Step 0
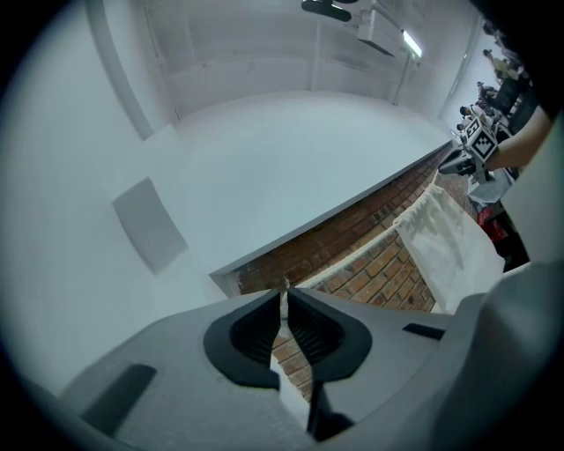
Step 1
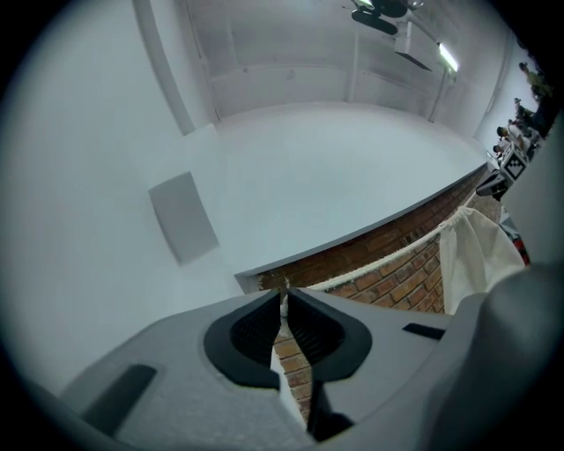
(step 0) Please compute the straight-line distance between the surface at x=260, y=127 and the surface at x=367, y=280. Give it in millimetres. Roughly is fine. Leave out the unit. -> 987
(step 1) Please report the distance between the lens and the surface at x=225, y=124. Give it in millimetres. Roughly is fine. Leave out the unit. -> 1011
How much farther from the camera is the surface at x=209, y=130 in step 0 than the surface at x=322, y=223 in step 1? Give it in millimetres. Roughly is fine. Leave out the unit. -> 318
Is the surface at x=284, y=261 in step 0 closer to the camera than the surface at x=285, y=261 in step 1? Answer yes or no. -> no
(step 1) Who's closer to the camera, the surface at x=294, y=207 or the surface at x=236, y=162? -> surface at x=294, y=207
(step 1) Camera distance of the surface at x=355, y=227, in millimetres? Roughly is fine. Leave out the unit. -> 396
